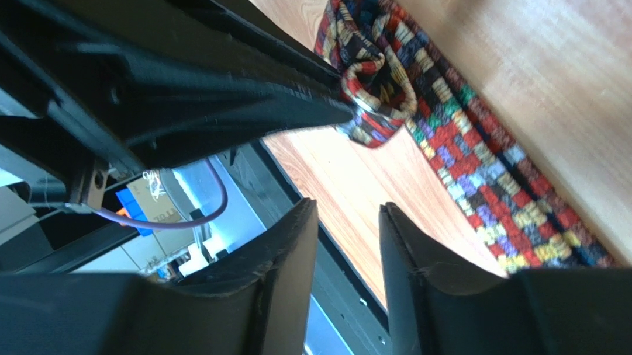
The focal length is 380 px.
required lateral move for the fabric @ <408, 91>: right
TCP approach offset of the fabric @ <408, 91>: 1.1 in
